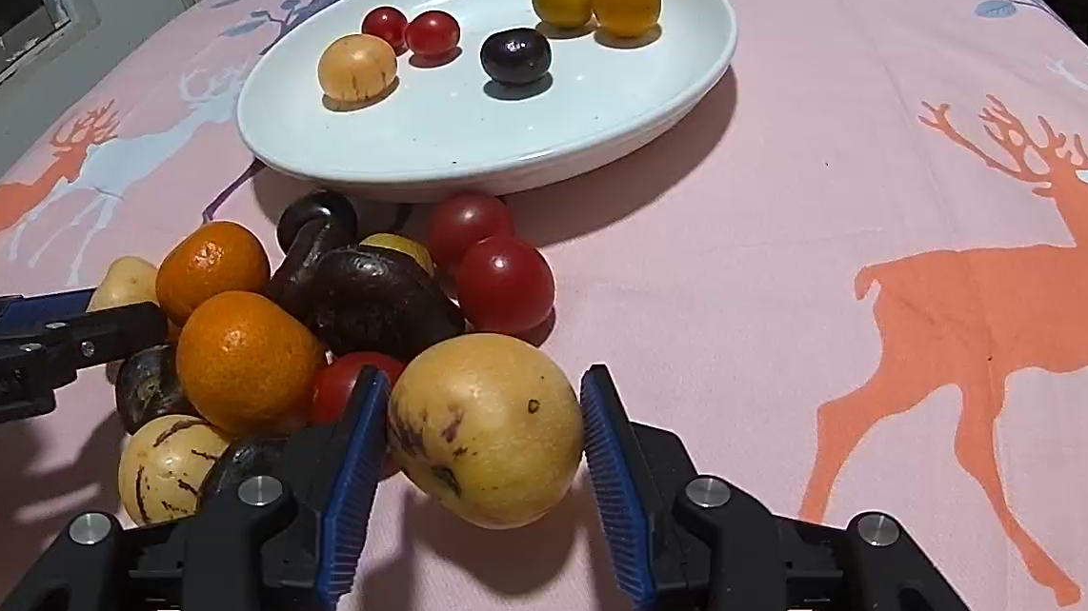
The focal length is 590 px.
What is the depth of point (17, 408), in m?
0.12
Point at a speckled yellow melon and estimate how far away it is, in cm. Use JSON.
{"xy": [485, 427], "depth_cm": 10.6}
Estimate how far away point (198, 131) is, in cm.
35.0
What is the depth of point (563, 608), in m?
0.12
